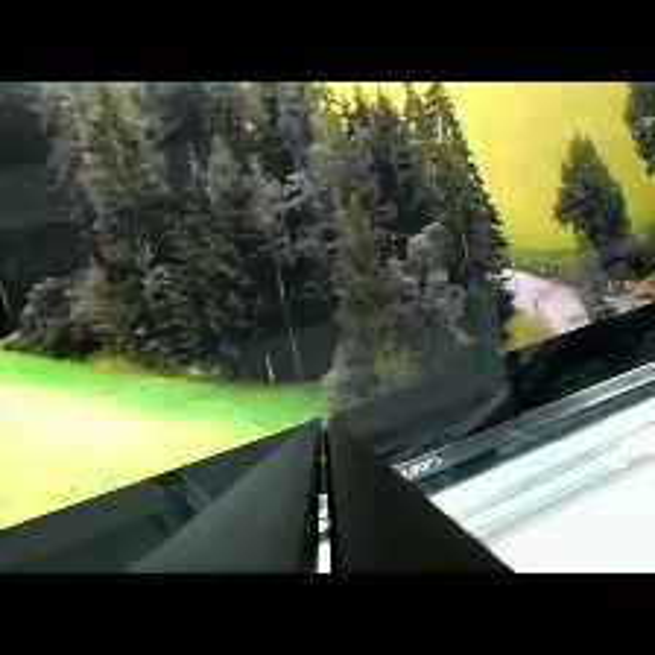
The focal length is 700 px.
| the surface at column 650, row 495 distance to camera | 466 mm |
| camera range to the surface at column 498, row 545 | 415 mm |
| measured distance the surface at column 650, row 495 to the surface at column 498, row 545 | 127 mm |
